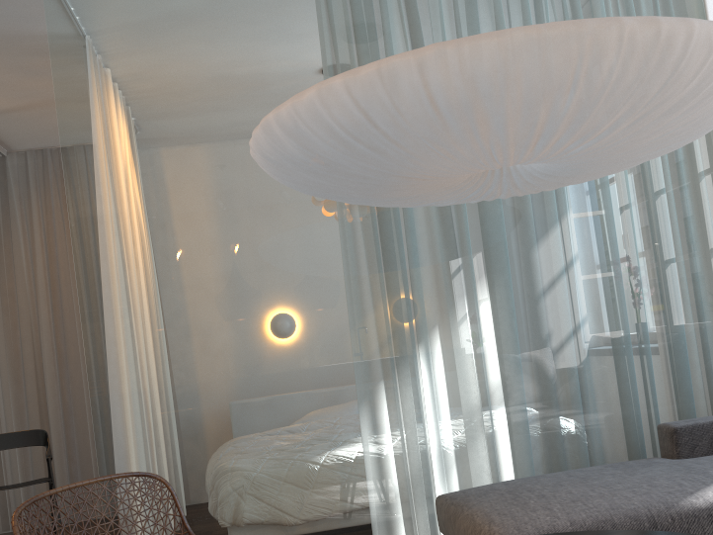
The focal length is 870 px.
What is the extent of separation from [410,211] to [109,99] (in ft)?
4.36

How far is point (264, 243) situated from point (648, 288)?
66.0 inches

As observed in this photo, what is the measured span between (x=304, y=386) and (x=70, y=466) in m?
3.39

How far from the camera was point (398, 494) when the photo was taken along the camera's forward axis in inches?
141

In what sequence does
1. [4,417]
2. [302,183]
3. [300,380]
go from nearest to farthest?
[302,183], [300,380], [4,417]

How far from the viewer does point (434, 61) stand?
191cm

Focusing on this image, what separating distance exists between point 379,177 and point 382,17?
167 centimetres

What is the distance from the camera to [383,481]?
3593 millimetres

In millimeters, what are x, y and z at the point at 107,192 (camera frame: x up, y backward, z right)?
(305, -3606, -1019)

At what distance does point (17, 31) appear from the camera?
4.40 meters

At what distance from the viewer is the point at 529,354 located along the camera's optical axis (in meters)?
3.72

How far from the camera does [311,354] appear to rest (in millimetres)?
3620

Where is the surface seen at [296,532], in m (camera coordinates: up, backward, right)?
(-1.08, -3.53, -0.24)

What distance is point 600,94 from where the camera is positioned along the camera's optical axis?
1994mm

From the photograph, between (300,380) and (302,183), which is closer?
(302,183)

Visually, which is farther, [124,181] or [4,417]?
[4,417]

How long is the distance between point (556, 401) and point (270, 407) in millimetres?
1219

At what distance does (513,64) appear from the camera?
1.90 meters

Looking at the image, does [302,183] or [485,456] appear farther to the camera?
[485,456]

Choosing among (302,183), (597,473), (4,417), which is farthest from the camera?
(4,417)

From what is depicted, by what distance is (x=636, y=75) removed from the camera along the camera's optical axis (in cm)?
197

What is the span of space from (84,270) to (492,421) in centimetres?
180

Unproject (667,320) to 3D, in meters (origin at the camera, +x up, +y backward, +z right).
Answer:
(-0.23, -3.79, 1.36)
